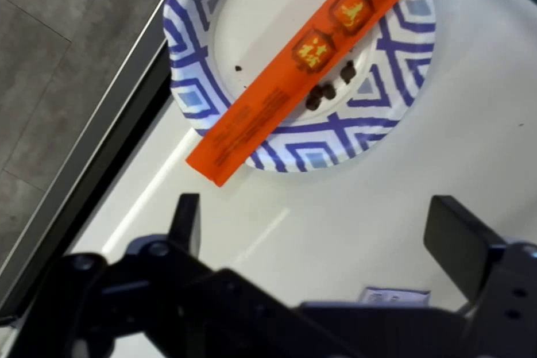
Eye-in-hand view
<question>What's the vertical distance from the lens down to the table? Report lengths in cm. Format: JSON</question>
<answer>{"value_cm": 27.4}</answer>
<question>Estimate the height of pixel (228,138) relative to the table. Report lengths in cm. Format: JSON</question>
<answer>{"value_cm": 4.1}</answer>
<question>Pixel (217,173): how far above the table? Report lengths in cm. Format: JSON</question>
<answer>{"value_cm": 4.3}</answer>
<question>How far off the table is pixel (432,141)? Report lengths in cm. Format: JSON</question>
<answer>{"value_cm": 0.0}</answer>
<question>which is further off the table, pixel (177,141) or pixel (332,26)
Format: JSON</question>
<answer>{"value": "pixel (332,26)"}</answer>
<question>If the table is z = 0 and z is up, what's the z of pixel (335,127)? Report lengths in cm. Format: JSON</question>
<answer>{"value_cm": 2.2}</answer>
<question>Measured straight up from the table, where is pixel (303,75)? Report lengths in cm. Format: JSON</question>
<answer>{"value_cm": 4.2}</answer>
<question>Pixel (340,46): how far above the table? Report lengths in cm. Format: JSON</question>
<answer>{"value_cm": 4.0}</answer>
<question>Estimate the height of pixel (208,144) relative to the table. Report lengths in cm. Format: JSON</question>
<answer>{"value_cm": 4.1}</answer>
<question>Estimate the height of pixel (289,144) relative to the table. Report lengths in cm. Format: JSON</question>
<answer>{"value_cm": 2.6}</answer>
